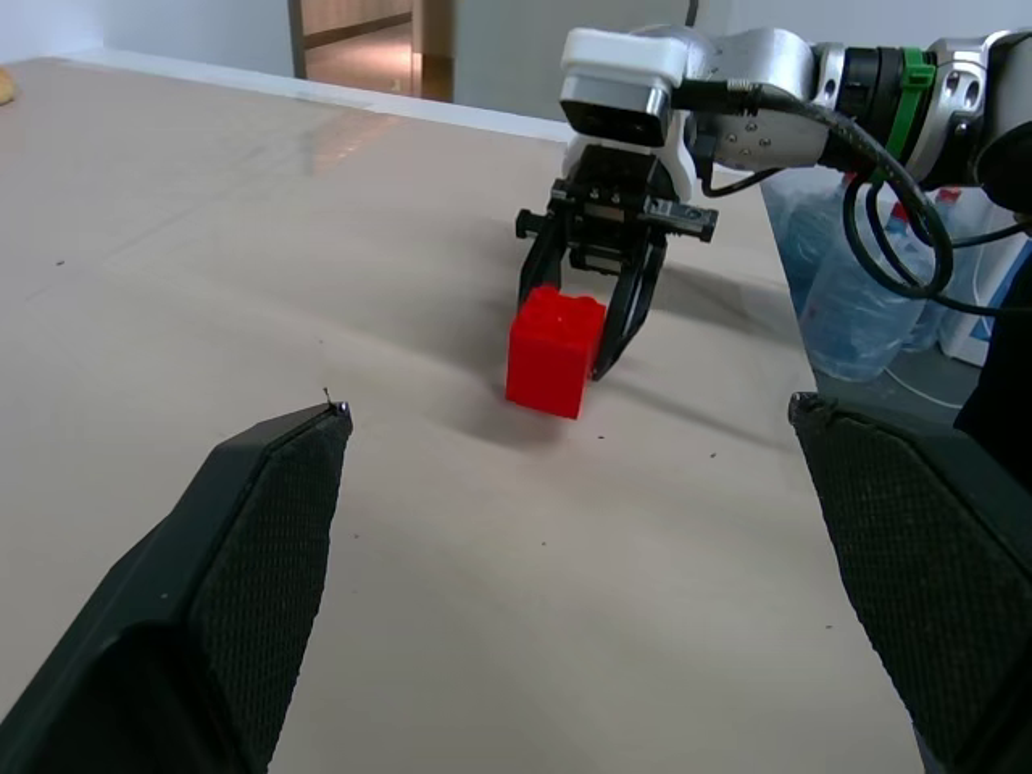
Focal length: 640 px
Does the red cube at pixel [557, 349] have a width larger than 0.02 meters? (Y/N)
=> Y
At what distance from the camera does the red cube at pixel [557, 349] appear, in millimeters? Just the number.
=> 247
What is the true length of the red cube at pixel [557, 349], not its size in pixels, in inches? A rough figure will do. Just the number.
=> 2
